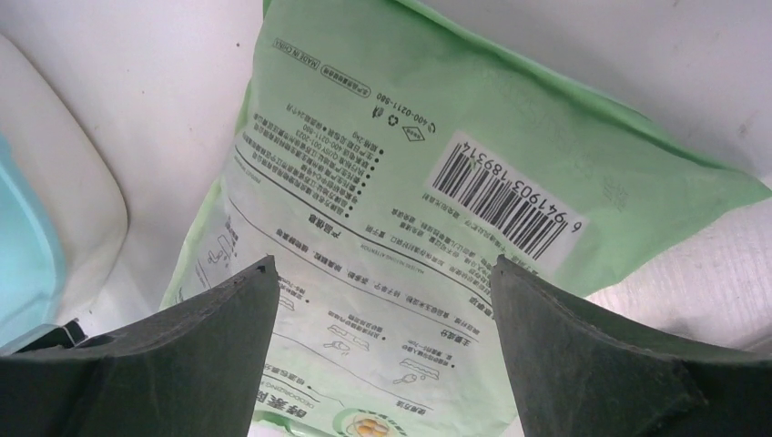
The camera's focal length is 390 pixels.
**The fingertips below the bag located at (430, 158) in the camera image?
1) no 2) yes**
2

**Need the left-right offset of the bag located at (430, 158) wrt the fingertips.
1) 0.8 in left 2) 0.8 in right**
2

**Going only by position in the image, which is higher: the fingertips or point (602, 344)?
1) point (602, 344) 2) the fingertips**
2

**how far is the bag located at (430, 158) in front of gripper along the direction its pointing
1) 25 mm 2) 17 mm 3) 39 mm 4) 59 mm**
4

